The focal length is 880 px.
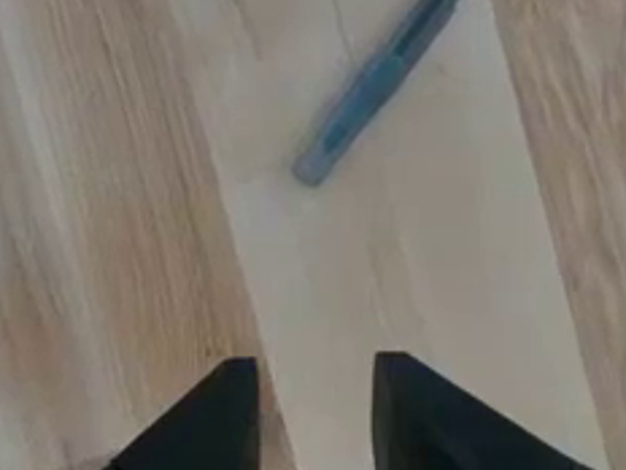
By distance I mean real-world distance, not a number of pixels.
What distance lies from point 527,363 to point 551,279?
2.5cm

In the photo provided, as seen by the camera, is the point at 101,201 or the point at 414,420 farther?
the point at 101,201

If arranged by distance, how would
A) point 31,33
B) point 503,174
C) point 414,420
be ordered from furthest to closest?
point 503,174
point 31,33
point 414,420

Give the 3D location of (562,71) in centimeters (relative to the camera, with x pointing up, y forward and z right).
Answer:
(4.6, 25.4, 7.0)

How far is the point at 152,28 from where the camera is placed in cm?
22.9

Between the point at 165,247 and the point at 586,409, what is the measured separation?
12.9 centimetres

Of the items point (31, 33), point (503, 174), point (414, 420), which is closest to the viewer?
point (414, 420)

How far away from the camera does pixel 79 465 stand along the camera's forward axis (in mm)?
225

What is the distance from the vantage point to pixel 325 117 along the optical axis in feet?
0.785

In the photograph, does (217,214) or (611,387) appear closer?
(217,214)

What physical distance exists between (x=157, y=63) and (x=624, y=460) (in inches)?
6.85

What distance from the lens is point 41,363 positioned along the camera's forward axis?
22.2cm

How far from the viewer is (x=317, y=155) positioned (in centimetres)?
23.7

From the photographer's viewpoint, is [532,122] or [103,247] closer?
[103,247]

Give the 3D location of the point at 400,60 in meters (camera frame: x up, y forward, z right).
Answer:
(0.048, 0.243, 0.023)

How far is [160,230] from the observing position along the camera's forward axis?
229 millimetres

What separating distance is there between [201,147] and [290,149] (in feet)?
0.079

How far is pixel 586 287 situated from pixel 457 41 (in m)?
0.079

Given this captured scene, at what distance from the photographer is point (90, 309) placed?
0.225 m

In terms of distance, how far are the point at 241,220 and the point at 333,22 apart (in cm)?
5.9

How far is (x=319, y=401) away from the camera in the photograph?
0.785 ft

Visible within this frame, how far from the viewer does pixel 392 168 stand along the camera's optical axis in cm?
24.4

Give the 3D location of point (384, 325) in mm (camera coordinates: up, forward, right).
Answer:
(-25, 243, 19)
